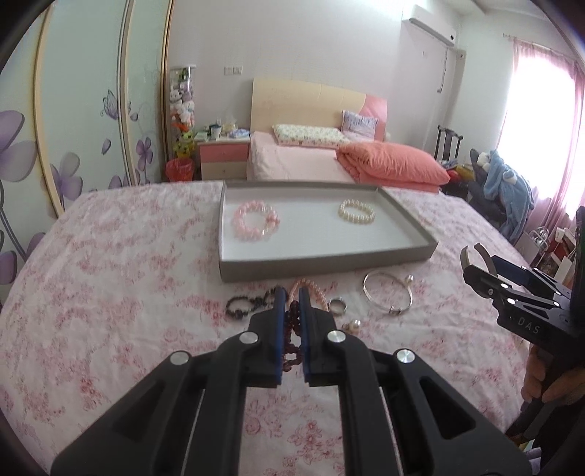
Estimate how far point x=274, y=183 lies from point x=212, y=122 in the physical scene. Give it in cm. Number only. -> 196.8
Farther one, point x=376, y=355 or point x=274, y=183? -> point x=274, y=183
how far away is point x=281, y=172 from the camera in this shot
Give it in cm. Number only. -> 130.0
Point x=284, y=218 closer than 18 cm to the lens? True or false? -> false
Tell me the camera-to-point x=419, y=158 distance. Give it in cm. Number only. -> 124.6
